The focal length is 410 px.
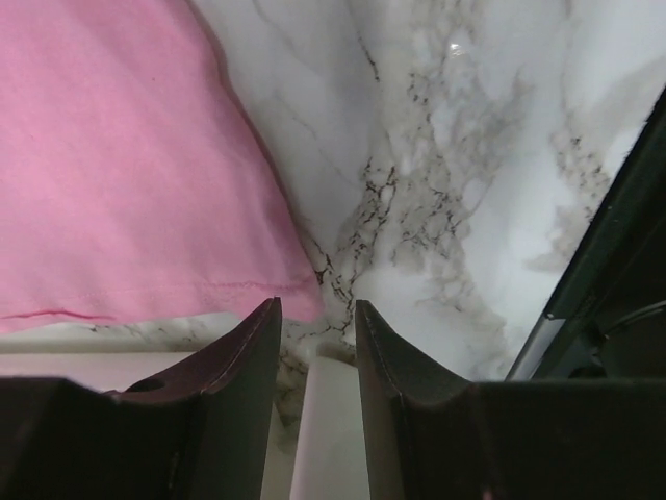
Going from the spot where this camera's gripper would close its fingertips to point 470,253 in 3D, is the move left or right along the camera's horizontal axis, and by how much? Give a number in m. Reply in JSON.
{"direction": "right", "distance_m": 0.059}

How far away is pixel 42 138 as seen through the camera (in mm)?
119

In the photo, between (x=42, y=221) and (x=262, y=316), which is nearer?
(x=262, y=316)

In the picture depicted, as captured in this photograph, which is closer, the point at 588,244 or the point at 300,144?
the point at 300,144

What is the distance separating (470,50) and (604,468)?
0.317 feet

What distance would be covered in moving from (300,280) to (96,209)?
79mm

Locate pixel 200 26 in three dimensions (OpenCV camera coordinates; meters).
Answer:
(-0.032, -0.054, 0.096)

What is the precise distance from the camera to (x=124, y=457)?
0.04m

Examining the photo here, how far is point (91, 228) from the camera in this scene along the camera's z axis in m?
0.15

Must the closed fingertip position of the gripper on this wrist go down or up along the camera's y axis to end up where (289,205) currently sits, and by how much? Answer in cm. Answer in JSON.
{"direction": "up", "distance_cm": 3.6}

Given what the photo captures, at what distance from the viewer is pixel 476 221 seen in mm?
144

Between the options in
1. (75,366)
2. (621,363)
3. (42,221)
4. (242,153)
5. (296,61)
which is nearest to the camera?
(296,61)

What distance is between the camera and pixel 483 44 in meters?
0.10

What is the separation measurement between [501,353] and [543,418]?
0.21 m

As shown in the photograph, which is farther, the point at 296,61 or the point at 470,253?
the point at 470,253

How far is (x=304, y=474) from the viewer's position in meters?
0.16

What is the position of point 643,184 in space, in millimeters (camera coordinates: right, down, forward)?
(100, -23, 131)

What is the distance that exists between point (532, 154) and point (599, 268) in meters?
0.08

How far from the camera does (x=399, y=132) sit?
11.7 centimetres

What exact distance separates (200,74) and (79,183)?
0.06 m

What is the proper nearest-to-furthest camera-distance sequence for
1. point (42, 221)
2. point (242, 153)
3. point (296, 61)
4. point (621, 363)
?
point (296, 61) < point (242, 153) < point (42, 221) < point (621, 363)

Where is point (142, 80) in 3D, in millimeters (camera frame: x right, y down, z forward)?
(-51, -45, 105)

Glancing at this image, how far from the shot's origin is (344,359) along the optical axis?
0.23 m

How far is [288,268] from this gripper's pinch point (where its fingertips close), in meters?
0.02

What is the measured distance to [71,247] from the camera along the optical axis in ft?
0.52

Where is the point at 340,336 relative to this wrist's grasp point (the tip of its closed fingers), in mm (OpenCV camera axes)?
(9, 23, 59)

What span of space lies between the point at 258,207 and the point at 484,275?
9.5 centimetres
